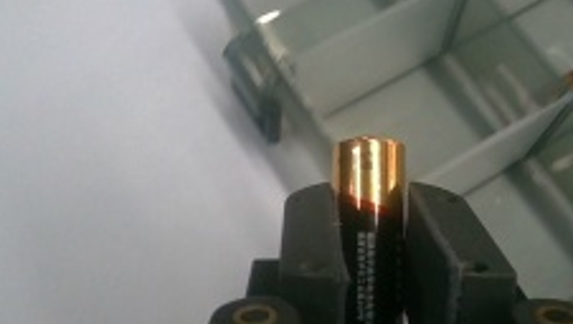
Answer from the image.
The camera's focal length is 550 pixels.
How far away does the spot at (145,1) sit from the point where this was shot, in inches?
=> About 8.7 inches
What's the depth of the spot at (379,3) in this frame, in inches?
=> About 8.3 inches
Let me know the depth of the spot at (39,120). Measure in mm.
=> About 205 millimetres
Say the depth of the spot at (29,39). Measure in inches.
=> About 8.6 inches
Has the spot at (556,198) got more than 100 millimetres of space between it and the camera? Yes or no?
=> Yes
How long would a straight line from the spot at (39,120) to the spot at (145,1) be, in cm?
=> About 6.1 centimetres
